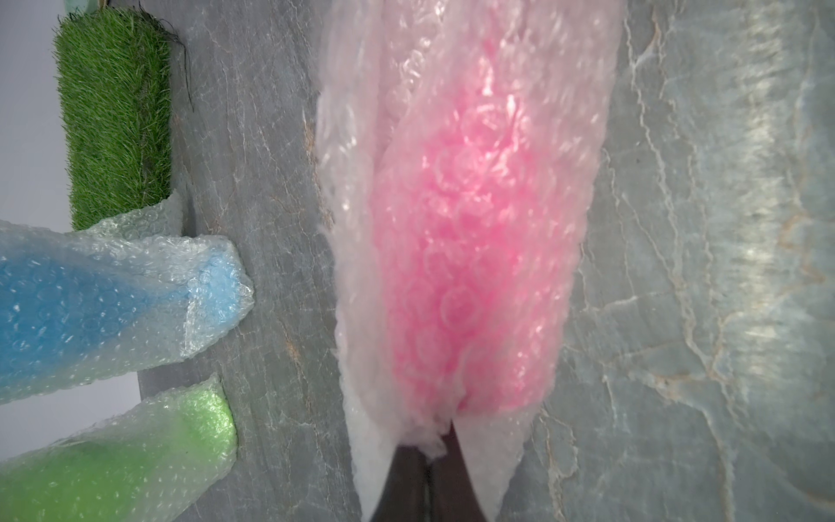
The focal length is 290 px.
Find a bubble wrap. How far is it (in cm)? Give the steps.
Position in the image: (111, 307)
Endpoints: (116, 218), (128, 371)
Size in the image = √((128 - 116)² + (371 - 218)²) = 153 px
Actual size ≈ 11.3 cm
Distance = focal length · actual size / size in the image = 290 · 11.3 / 153 = 21.4 cm
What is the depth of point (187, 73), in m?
0.297
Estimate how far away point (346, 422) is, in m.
0.234
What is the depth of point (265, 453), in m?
0.292
